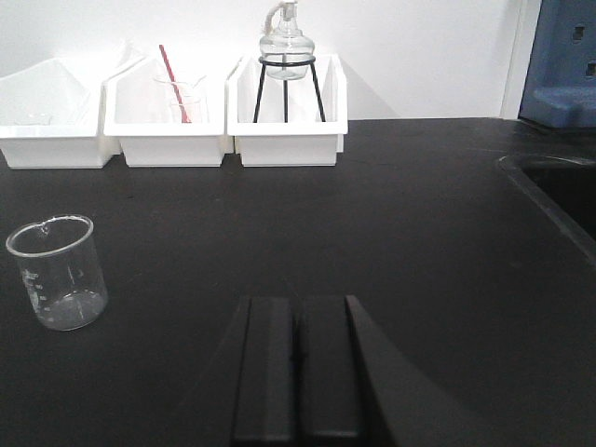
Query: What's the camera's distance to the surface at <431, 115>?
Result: 80.7 centimeters
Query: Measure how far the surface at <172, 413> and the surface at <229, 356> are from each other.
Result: 22.9 centimeters
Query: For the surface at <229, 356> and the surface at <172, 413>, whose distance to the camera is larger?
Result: The surface at <172, 413>
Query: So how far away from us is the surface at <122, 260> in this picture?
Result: 43.4 centimeters
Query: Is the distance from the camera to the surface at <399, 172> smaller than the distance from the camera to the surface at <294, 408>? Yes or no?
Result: No
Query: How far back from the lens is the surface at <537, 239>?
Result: 45.4 centimeters
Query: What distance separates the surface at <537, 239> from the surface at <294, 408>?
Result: 44.6 centimeters
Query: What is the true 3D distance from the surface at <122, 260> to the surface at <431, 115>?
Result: 58.5 centimeters
